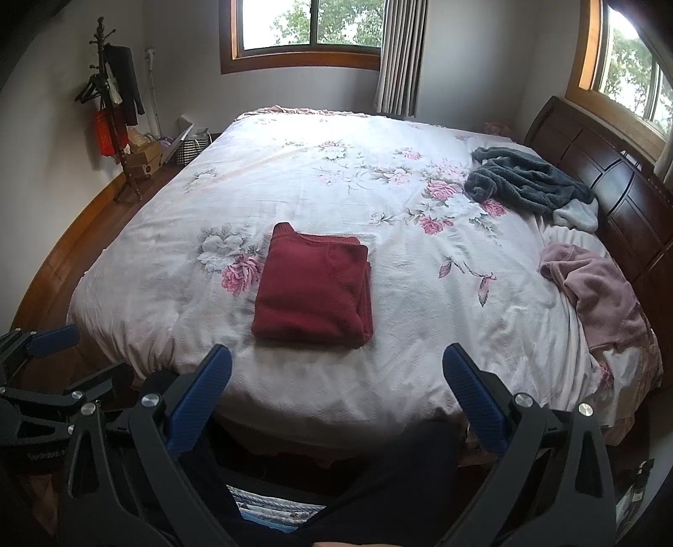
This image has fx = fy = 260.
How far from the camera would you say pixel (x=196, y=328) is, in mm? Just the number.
484
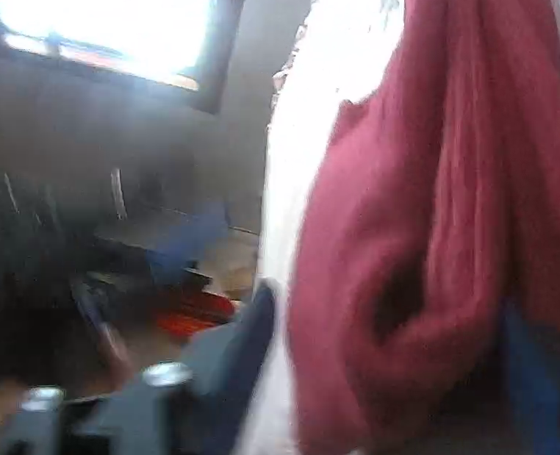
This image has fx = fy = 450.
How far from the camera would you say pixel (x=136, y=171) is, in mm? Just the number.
2739
